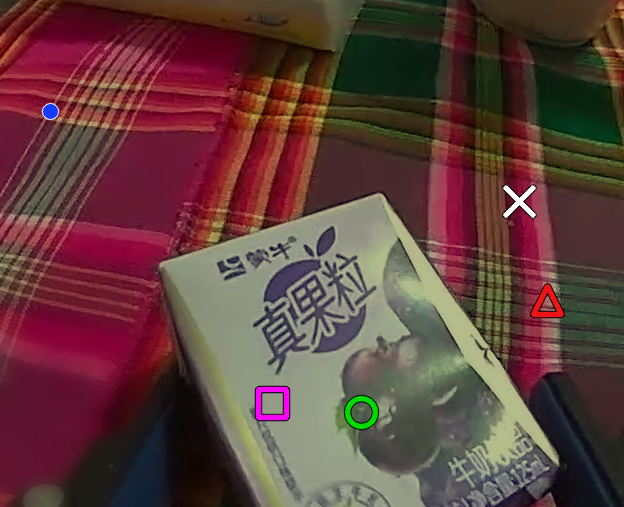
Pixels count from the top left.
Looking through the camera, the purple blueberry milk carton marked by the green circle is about 9 cm away.
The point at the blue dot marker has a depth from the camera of 18 cm.
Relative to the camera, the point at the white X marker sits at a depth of 17 cm.
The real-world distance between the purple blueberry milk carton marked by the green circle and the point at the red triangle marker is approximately 8 cm.
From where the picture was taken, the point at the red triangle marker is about 15 cm away.
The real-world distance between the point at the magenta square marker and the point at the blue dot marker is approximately 14 cm.
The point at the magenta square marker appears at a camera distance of 9 cm.
